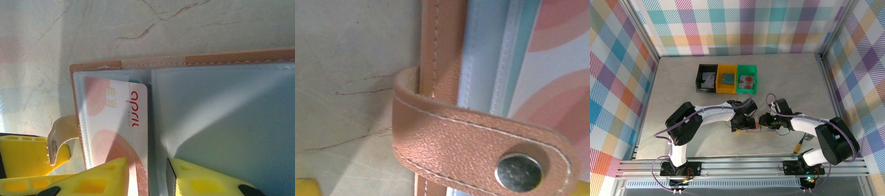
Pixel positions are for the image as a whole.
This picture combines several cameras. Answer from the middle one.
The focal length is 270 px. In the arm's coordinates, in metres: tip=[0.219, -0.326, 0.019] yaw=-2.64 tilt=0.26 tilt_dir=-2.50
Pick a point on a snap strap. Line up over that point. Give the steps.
Snap strap: at (470, 148)
Where the gripper would land: (414, 184)
Error right in the image ~ 0.003 m
Error up in the image ~ 0.037 m
Image right, in the arm's axes = (cos(yaw), sin(yaw)) = (cos(-2.64), sin(-2.64)) = (-0.877, -0.481)
Image up, in the arm's axes = (-sin(yaw), cos(yaw)) = (0.481, -0.877)
Move = error right * image right + error up * image up = 0.003 * (-0.877, -0.481) + 0.037 * (0.481, -0.877) = (0.015, -0.034) m
Target = tip + move = (0.219, -0.326) + (0.015, -0.034) = (0.234, -0.360) m
Length of the move = sqrt(0.015**2 + (-0.034)**2) = 0.037 m
Lined up to begin with (within 0.02 m)? 0.037 >= 0.02, so no
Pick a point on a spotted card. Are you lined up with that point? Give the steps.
Spotted card: at (578, 70)
Where the gripper would land: (414, 184)
Error right in the image ~ 0.046 m
Error up in the image ~ 0.043 m
Image right, in the arm's axes = (cos(yaw), sin(yaw)) = (cos(-2.64), sin(-2.64)) = (-0.877, -0.481)
Image up, in the arm's axes = (-sin(yaw), cos(yaw)) = (0.481, -0.877)
Move = error right * image right + error up * image up = 0.046 * (-0.877, -0.481) + 0.043 * (0.481, -0.877) = (-0.020, -0.060) m
Target = tip + move = (0.219, -0.326) + (-0.020, -0.060) = (0.199, -0.386) m
Length of the move = sqrt((-0.020)**2 + (-0.060)**2) = 0.063 m
Lined up (within 0.02 m)? 0.063 >= 0.02, so no
